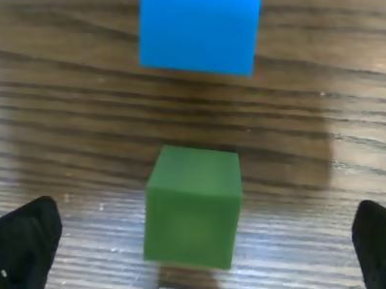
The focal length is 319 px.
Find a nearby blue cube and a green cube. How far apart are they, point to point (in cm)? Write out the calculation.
Nearby blue cube: pixel (201, 7), depth ≈ 7.3 cm
Green cube: pixel (193, 206), depth ≈ 8.9 cm
Offset in the image plane ≈ 5.0 cm
Depth offset = 8.9 − 7.3 = 1.6 cm
Distance = √(offset in the image plane² + depth offset²) = √(5.0² + 1.6²) = 5.2 cm
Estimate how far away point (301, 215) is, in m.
0.116
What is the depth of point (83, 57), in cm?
10.3
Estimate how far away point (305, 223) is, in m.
0.117
